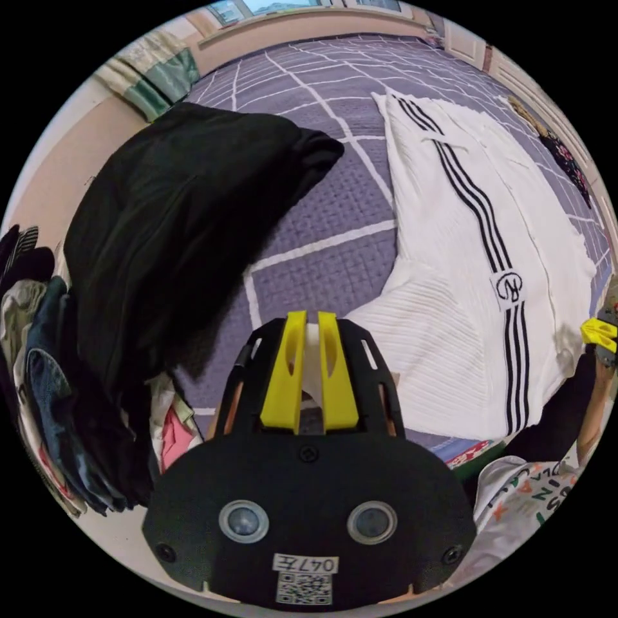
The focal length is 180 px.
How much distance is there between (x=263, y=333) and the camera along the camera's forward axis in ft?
0.324

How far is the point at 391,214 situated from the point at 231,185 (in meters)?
0.141

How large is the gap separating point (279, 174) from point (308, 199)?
4.4 cm

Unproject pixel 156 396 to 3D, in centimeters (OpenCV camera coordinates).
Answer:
(-17.9, 9.6, 15.1)

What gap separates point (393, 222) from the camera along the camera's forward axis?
15.0 centimetres

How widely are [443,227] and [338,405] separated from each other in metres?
0.189

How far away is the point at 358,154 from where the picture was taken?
0.160 meters

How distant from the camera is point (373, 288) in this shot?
0.150 meters

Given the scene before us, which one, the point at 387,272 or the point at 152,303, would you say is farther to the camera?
the point at 387,272

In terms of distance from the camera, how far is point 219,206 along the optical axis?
0.095 m

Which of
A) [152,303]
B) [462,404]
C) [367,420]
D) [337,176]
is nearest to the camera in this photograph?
[367,420]

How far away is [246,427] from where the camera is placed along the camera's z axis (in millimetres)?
57

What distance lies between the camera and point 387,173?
0.153 meters

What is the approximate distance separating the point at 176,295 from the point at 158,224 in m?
0.047

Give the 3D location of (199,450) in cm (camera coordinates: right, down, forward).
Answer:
(-3.7, 4.5, 4.3)

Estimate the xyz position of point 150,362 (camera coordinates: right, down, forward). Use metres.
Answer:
(-0.114, 0.034, 0.096)

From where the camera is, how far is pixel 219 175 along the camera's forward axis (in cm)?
8.7

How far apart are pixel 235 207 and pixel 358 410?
143mm

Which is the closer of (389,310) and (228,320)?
(389,310)

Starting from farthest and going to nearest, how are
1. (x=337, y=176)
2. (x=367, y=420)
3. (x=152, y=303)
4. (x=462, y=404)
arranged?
(x=337, y=176) > (x=462, y=404) > (x=152, y=303) > (x=367, y=420)

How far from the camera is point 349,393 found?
7.1 centimetres

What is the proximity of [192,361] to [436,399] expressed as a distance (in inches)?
10.26

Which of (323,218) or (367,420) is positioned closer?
(367,420)
